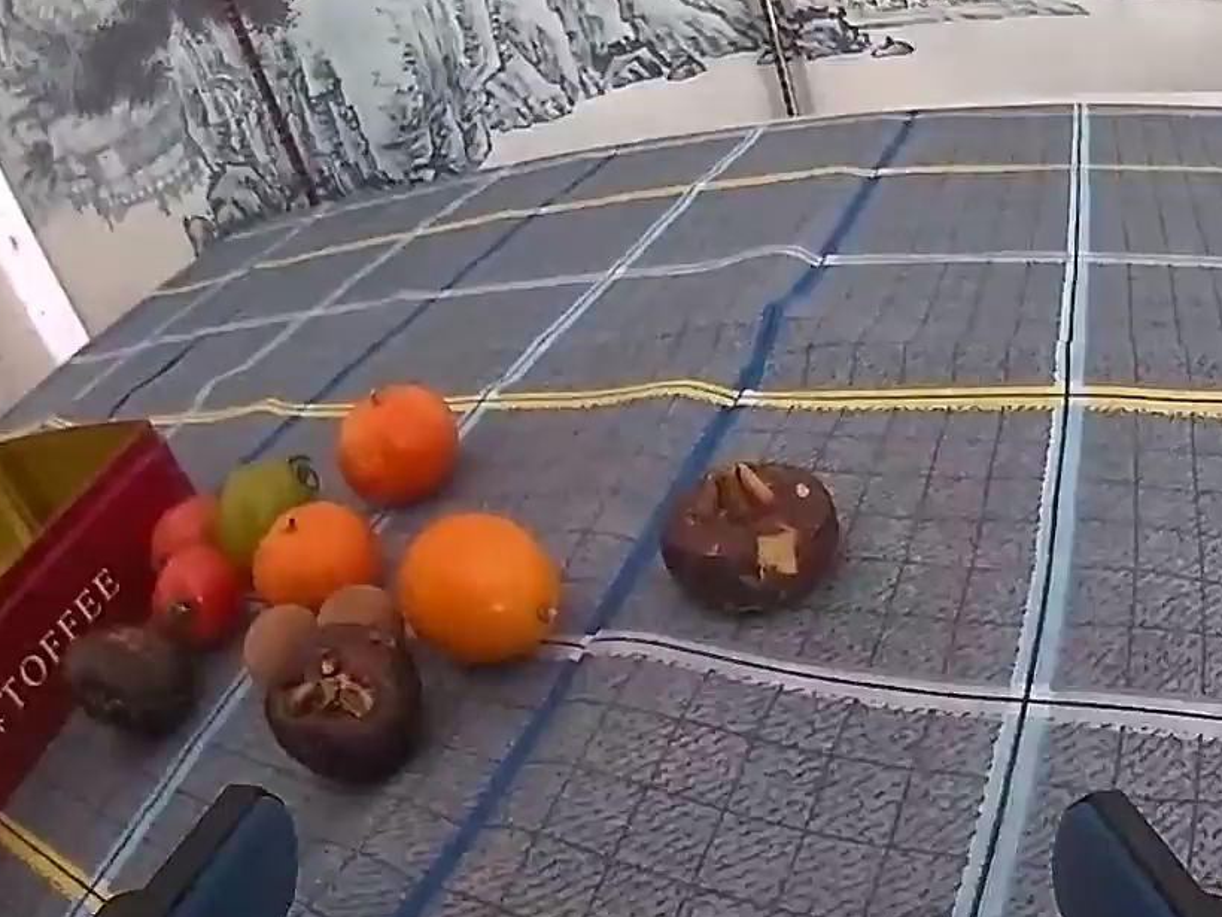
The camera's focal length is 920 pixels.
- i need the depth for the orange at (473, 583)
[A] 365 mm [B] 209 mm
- B
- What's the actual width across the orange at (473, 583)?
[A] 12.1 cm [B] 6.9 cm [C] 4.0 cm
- C
